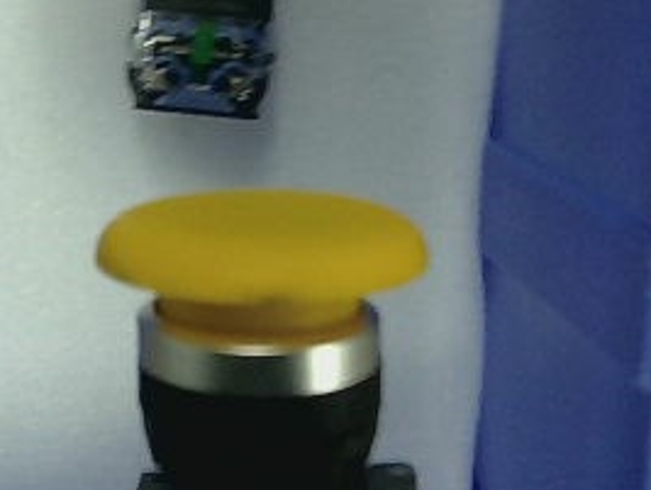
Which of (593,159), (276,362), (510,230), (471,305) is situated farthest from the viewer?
(471,305)

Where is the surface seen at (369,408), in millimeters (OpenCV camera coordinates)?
(5, 20, 146)

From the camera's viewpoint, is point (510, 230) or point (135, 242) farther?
point (510, 230)

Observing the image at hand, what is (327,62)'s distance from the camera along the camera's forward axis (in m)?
0.31

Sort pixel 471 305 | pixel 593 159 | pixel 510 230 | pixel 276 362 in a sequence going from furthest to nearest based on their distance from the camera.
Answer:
pixel 471 305, pixel 510 230, pixel 593 159, pixel 276 362

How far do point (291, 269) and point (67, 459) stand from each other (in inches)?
8.22

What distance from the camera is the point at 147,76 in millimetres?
281

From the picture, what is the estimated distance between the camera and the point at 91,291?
0.32m

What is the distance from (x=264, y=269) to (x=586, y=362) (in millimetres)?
142

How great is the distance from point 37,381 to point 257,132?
96 mm

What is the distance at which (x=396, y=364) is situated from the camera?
1.105 feet

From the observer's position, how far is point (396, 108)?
1.044 feet

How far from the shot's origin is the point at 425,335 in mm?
336

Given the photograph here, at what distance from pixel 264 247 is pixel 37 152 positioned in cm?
17.7

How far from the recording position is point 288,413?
0.449ft

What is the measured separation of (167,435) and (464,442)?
0.21 m

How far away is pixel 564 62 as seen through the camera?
273 millimetres

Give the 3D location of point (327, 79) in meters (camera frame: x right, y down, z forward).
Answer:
(0.001, -0.046, 0.314)

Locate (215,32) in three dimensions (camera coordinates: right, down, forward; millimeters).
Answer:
(-27, -53, 278)

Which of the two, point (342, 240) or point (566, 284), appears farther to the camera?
point (566, 284)

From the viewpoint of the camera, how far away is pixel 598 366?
0.26m

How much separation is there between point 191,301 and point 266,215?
0.02m

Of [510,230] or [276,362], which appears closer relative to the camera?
[276,362]
